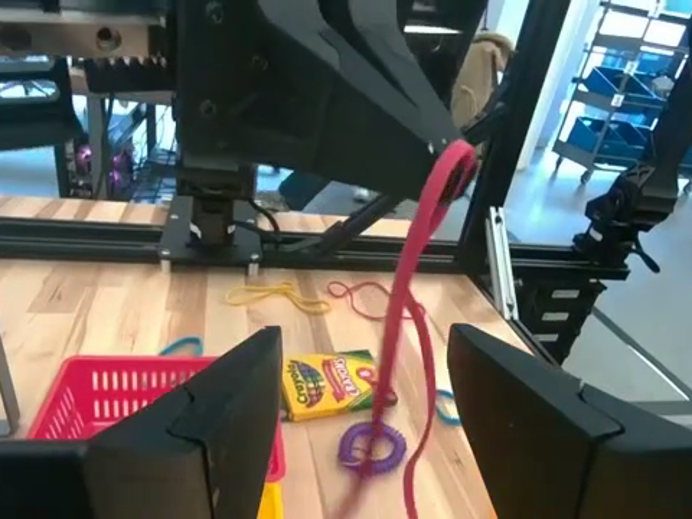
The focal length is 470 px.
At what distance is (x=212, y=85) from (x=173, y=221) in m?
0.541

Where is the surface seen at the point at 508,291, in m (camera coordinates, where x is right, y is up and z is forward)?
(0.209, -0.042, 0.609)

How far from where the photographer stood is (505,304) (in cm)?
60.1

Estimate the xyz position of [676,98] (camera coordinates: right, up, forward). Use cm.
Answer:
(40.7, 19.8, 58.7)

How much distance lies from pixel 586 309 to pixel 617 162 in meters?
3.930

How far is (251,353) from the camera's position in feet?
0.283

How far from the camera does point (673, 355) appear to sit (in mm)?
2168

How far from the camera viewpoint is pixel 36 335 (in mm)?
430

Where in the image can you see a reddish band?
(404,277)

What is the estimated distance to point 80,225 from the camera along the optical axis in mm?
594

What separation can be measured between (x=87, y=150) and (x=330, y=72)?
8.098 feet

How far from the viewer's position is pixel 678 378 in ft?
6.575

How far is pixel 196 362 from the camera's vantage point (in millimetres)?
355

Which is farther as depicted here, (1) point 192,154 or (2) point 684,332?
(2) point 684,332

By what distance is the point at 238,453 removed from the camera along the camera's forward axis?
69mm

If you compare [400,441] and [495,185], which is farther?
[495,185]

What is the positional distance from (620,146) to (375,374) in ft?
14.360

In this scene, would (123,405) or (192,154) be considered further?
(123,405)
